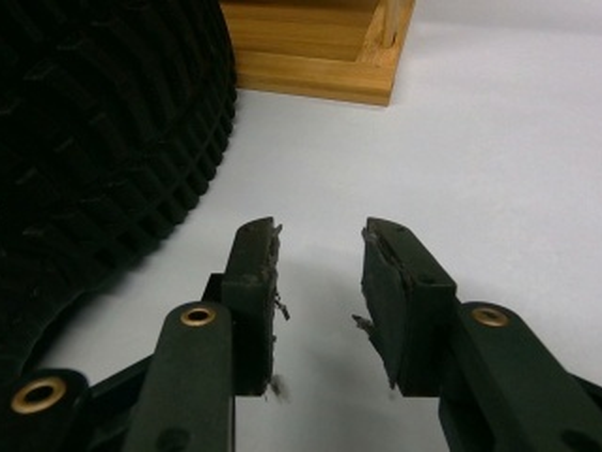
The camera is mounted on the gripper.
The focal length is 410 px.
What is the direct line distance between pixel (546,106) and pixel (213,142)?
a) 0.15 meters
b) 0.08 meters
a) 0.15 meters
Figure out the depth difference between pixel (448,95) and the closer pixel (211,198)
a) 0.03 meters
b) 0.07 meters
a) 0.03 meters
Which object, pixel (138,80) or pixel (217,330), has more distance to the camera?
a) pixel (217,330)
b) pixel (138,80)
b) pixel (138,80)
